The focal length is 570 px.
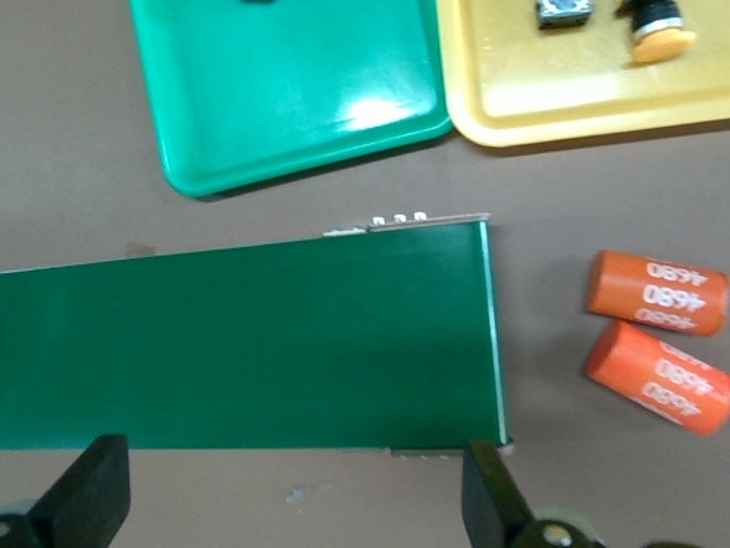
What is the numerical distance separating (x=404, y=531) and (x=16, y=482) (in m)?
0.386

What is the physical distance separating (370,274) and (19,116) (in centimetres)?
38.8

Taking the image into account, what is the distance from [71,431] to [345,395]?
23.1cm

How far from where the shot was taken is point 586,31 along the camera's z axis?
413 mm

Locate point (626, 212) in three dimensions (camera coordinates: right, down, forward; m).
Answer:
(0.191, -0.045, 0.421)

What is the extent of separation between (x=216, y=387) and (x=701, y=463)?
1.175ft

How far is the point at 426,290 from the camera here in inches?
15.18

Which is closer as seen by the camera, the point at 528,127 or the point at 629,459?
the point at 528,127

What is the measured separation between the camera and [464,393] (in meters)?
0.387

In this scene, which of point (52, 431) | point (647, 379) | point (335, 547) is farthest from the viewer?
point (335, 547)

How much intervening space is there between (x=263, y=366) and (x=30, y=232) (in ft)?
0.964

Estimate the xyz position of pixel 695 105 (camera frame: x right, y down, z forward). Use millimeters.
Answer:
(220, -113, 382)

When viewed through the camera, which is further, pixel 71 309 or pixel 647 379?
pixel 71 309

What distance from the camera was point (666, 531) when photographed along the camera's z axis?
1.434 feet

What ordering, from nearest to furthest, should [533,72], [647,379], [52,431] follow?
[647,379], [533,72], [52,431]

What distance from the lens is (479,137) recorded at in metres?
0.408

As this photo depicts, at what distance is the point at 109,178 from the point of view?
505 millimetres

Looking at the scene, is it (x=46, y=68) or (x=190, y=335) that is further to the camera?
(x=46, y=68)

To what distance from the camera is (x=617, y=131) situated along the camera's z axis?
392mm

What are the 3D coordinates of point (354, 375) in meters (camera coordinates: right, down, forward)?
(-0.008, 0.070, 0.400)

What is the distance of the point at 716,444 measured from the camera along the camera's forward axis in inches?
16.71

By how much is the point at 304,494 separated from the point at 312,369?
0.491ft

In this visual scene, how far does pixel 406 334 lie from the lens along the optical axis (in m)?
0.391
